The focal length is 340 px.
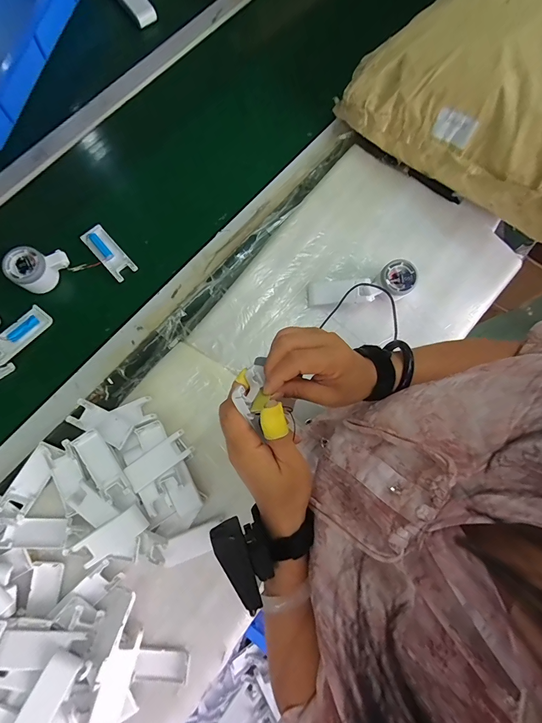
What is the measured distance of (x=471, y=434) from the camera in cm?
26.0

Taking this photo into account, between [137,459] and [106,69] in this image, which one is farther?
[106,69]

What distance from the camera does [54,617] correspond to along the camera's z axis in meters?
0.45

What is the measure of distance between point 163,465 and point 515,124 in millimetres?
683

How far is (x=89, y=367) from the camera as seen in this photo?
1.758ft

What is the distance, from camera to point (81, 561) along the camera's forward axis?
1.542ft

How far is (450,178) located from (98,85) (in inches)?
26.53

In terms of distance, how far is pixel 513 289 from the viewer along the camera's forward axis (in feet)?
3.11

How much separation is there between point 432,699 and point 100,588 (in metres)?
0.46

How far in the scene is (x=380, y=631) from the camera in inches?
8.73

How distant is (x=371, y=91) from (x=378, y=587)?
0.67 m

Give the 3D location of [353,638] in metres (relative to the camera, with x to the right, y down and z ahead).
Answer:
(0.055, 0.187, 0.228)

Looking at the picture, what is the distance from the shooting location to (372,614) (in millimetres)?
230

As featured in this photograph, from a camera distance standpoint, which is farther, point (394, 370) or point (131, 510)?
point (131, 510)

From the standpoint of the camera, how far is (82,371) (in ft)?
1.75

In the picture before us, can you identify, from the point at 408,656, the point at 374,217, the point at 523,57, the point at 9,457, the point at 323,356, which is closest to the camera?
the point at 408,656

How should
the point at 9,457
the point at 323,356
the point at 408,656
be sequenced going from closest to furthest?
the point at 408,656, the point at 323,356, the point at 9,457

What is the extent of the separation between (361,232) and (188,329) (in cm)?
35.4

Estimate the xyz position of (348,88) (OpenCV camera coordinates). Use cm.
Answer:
(12.8, -45.1, 55.7)

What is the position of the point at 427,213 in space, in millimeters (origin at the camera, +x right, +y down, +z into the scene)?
(282, -267, 611)

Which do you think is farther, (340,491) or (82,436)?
(82,436)

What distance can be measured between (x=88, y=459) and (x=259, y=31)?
949 mm

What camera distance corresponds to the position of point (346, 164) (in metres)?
0.62
